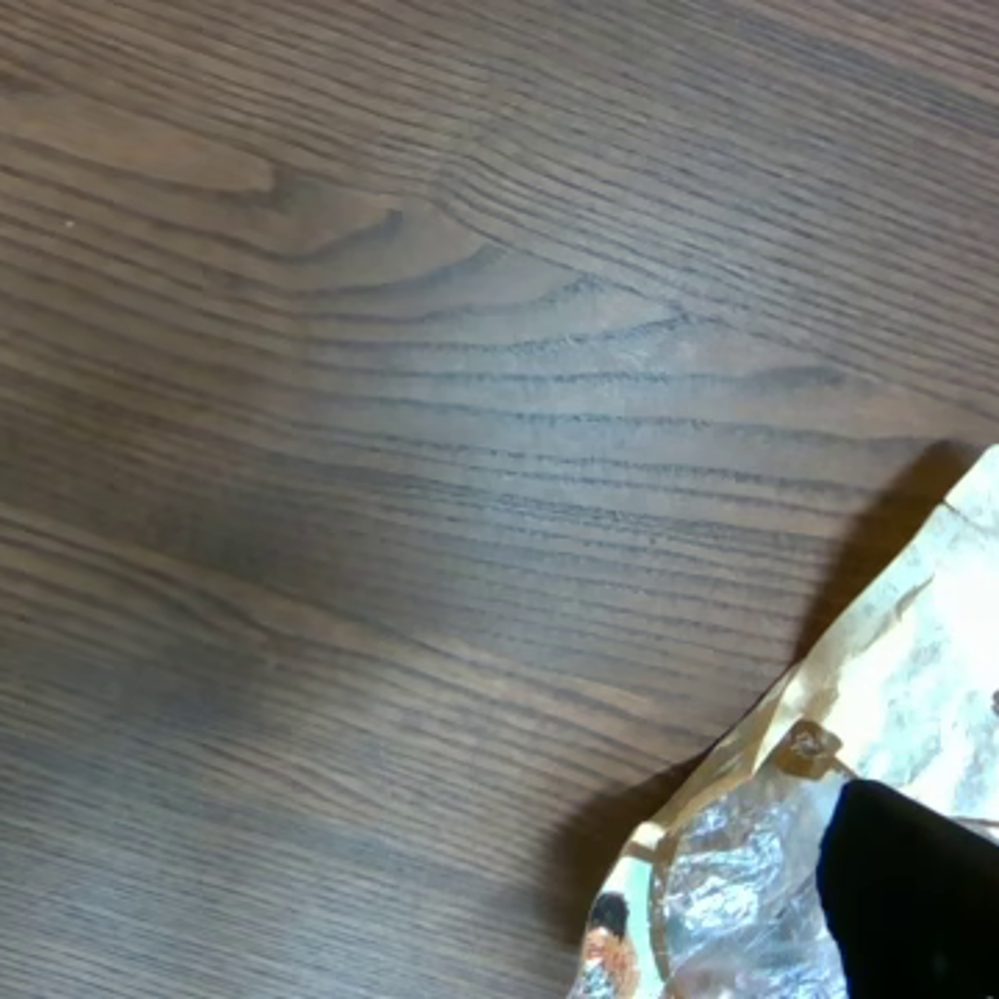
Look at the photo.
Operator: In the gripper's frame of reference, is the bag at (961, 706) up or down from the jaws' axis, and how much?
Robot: 9.5 centimeters down
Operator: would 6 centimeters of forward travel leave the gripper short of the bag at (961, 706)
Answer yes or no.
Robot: yes
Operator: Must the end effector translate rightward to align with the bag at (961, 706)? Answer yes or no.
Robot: yes
